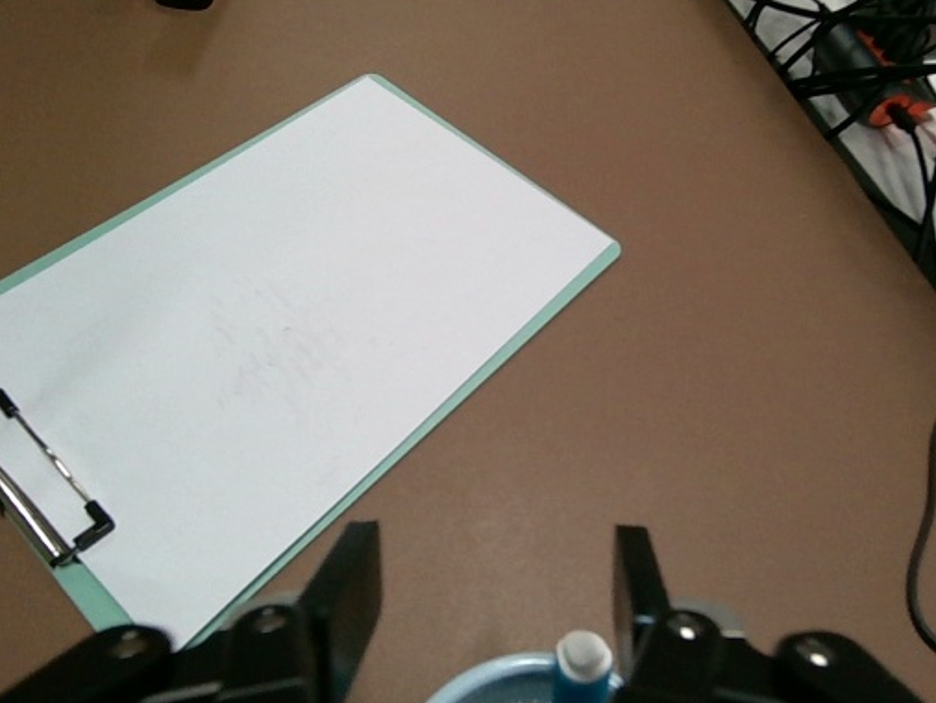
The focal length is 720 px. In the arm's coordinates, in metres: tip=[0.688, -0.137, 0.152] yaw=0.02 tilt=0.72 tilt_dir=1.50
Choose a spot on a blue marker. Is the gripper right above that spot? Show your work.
Blue marker: pixel (578, 681)
Going straight down, the gripper lands at: (490, 664)
Error right in the picture: about 0.022 m
Error up in the picture: about -0.019 m
Picture right, in the arm's axes = (cos(yaw), sin(yaw)) = (cos(0.02), sin(0.02)) = (1.000, 0.020)
Picture up, in the arm's axes = (-sin(yaw), cos(yaw)) = (-0.020, 1.000)
Move = error right * picture right + error up * picture up = 0.022 * (1.000, 0.020) + (-0.019) * (-0.020, 1.000) = (0.022, -0.019) m
New position = tip + move = (0.688, -0.137) + (0.022, -0.019) = (0.710, -0.156) m
Distance to move = sqrt(0.022^2 + (-0.019)^2) = 0.029 m
Lined up (within 0.02 m)? 0.029 >= 0.02, so no
